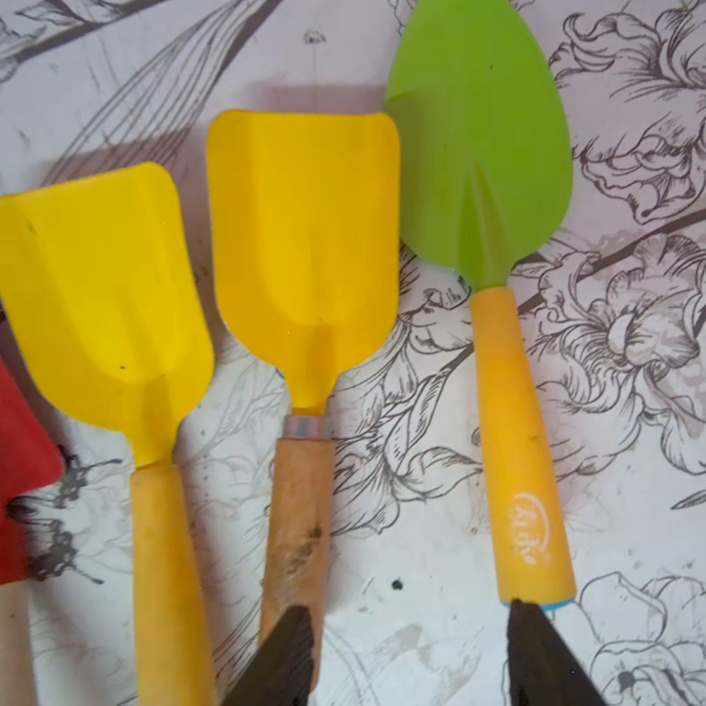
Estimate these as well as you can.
To come in line with the gripper, the yellow shovel seen at [302, 240] has to travel across the image to the right.
The yellow shovel seen at [302, 240], as compared with the green shovel seen at [479, 123], is found further to the left in the image.
